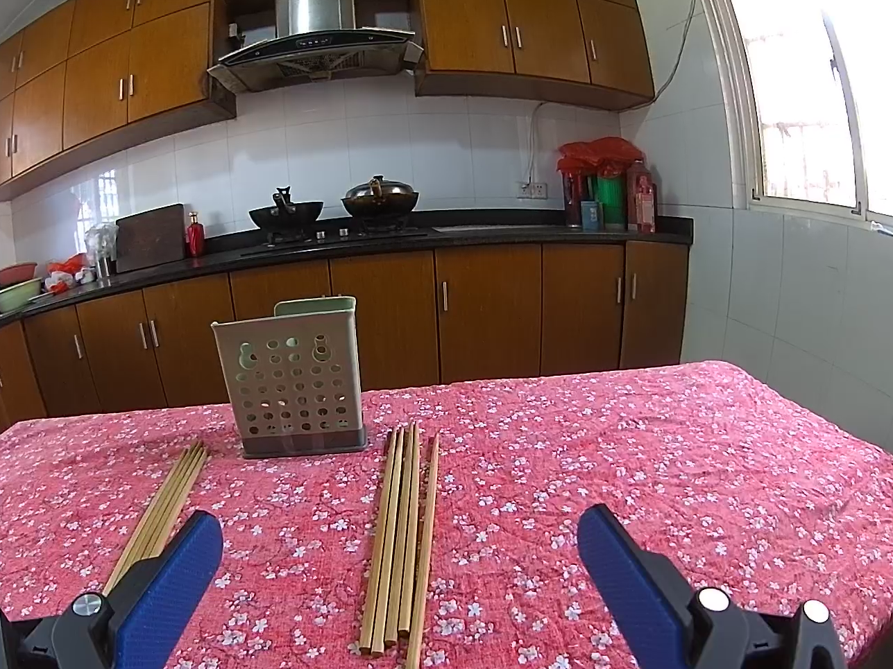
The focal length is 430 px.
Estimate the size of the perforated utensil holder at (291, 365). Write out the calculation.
True size ~ 15.5 cm
Opposite edges: (282, 302), (295, 455)
Size in the image = sqrt((295 - 282)**2 + (455 - 302)**2) = 154 px
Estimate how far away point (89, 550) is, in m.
0.274
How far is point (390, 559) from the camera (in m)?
0.275
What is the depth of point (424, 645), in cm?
21.2
